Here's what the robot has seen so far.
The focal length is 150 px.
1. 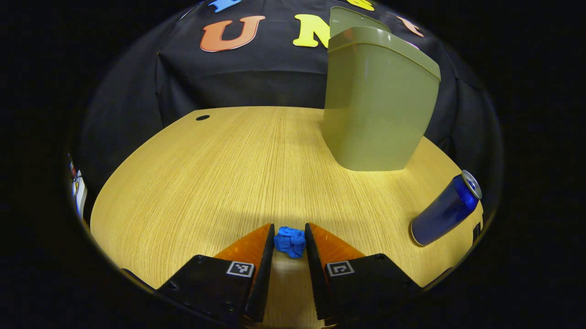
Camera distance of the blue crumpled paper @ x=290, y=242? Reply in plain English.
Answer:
Close to 4.5 inches.
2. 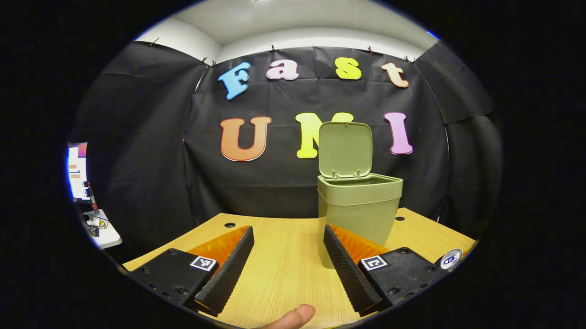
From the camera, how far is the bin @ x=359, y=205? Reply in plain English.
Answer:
Its depth is about 9.9 inches.
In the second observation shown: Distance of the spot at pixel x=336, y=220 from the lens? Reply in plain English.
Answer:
10.2 inches from the camera.
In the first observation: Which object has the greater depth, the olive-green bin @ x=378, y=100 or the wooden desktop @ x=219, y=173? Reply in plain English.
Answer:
That would be the wooden desktop.
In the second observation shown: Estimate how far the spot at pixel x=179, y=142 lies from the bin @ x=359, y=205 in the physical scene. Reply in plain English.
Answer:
They're about 36.7 inches apart.
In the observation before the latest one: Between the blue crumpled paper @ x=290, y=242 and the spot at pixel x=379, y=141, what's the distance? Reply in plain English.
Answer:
roughly 7.7 inches
